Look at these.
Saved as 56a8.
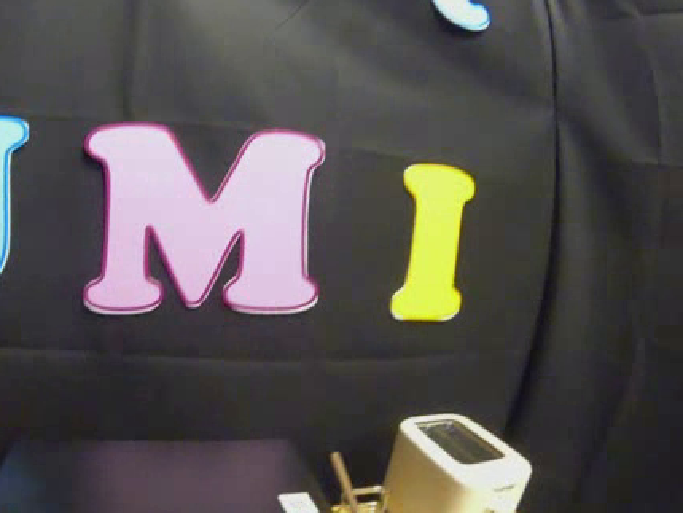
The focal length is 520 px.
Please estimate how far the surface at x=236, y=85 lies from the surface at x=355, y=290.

The surface at x=236, y=85 and the surface at x=355, y=290 are 42.9 centimetres apart.

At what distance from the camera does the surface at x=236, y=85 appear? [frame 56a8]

The surface at x=236, y=85 lies at roughly 77.7 centimetres from the camera.

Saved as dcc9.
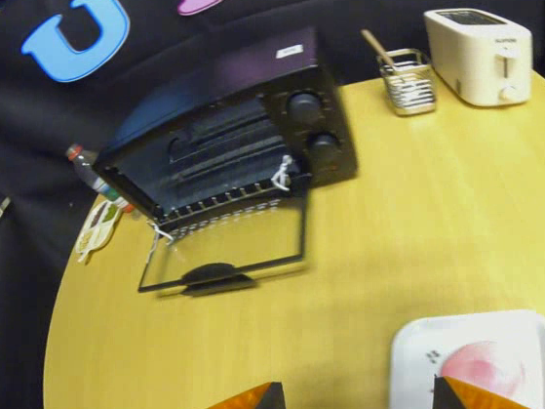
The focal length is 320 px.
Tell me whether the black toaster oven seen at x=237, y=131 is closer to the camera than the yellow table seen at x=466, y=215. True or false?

False

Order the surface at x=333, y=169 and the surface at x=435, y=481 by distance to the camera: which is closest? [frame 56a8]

Measured from the camera, the closer of the surface at x=333, y=169 and the surface at x=435, y=481 is the surface at x=435, y=481.

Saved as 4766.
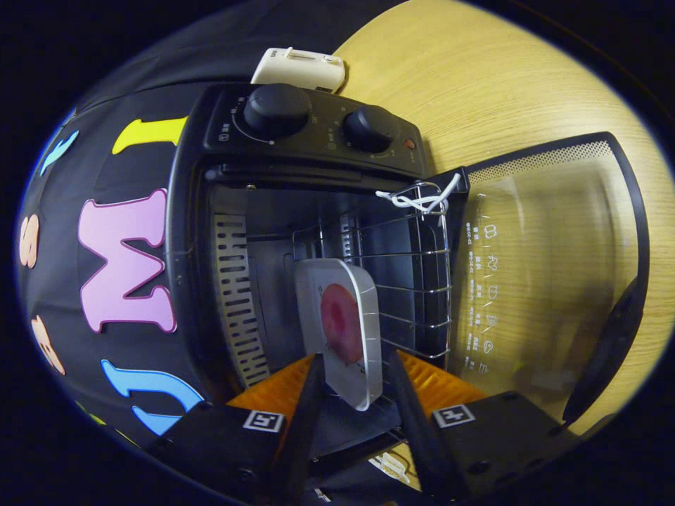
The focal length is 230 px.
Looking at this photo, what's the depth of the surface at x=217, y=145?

The surface at x=217, y=145 has a depth from the camera of 8.3 centimetres.

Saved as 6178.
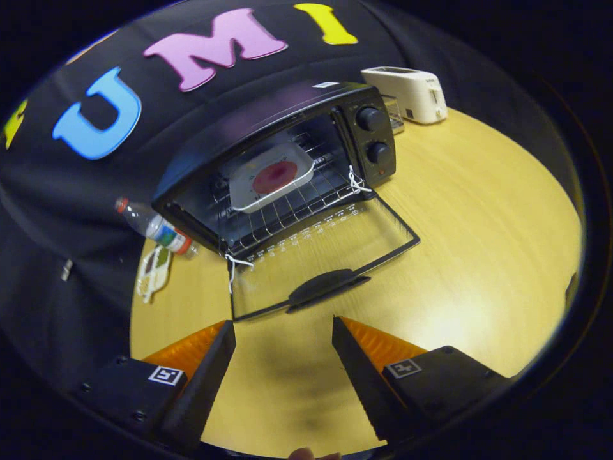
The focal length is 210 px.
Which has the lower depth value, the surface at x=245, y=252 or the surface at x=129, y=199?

Between the surface at x=245, y=252 and the surface at x=129, y=199, the lens is nearest to the surface at x=245, y=252.

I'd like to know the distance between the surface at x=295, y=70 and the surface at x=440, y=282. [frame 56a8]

A string stretched from the surface at x=295, y=70 to the surface at x=440, y=282 would measure 49.3 centimetres.

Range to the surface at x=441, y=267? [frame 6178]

Measured from the camera, the surface at x=441, y=267 is 23.5 centimetres away.

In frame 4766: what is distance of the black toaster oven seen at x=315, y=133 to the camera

Looking through the camera, the black toaster oven seen at x=315, y=133 is about 10.6 centimetres away.

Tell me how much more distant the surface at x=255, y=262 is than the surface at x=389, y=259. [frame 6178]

The distance from the camera to the surface at x=255, y=262 minus the distance to the surface at x=389, y=259 comes out to 9.1 centimetres.

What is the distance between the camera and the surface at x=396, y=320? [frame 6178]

From the lens, the surface at x=396, y=320 is about 22.0 centimetres away.

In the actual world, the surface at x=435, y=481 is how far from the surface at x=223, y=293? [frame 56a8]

Measured in 3D, the distance from the surface at x=435, y=481 to the surface at x=223, y=293 is 44.3 centimetres.

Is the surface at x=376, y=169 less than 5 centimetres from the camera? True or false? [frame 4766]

False

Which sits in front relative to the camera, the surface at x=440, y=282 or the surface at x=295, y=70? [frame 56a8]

Between the surface at x=440, y=282 and the surface at x=295, y=70, the one that comes first in depth is the surface at x=295, y=70.

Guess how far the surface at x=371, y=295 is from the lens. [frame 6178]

Measured from the camera, the surface at x=371, y=295 is 25.3 centimetres away.

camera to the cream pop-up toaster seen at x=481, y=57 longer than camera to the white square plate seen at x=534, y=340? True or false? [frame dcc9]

True

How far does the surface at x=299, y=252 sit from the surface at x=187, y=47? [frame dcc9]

The Euclidean distance from the surface at x=187, y=47 to the surface at x=299, y=252 measures 63.8 centimetres.

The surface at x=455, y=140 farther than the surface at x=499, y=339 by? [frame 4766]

Relative to the surface at x=499, y=339, the surface at x=455, y=140 is further back by 2.3 centimetres.

